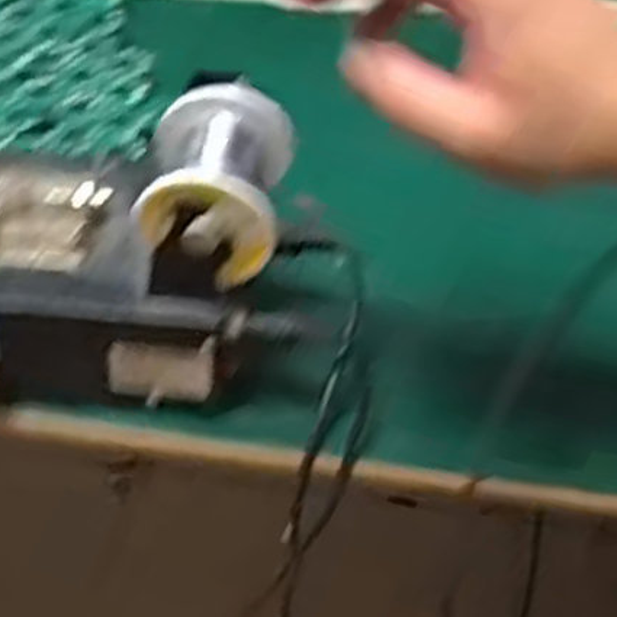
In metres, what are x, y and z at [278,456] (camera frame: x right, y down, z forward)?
(-0.016, 0.077, 0.578)

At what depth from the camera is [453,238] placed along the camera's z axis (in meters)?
0.739

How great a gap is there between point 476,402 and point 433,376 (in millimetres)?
31

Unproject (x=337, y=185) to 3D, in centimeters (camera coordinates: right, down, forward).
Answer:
(1.8, -8.4, 79.6)

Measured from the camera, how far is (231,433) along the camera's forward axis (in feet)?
1.907

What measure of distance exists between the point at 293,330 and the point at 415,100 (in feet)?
0.534

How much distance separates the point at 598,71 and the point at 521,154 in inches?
1.52

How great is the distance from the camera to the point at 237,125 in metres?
0.528

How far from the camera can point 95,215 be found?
571mm

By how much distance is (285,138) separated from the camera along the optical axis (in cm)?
54.6

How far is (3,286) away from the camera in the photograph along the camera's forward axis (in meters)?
0.539

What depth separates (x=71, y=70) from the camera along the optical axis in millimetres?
766

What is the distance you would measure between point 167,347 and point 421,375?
14.1cm

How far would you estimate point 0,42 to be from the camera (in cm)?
78.7

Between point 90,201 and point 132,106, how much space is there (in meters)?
0.192

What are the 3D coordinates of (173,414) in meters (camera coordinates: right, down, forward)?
(-0.070, 0.055, 0.577)

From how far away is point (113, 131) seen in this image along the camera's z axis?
730 mm

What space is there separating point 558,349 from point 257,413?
0.165 m
